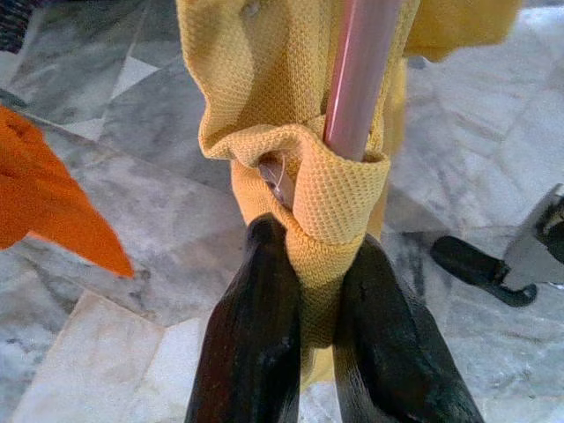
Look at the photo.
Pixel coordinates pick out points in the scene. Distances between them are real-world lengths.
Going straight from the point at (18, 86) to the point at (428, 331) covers 46.9 inches.
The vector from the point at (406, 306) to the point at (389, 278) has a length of 0.2 inches.
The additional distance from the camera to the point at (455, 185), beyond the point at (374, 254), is 26.8 inches.
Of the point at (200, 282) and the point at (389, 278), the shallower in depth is the point at (389, 278).
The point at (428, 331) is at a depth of 2.4 inches.
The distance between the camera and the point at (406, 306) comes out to 2.4 inches.
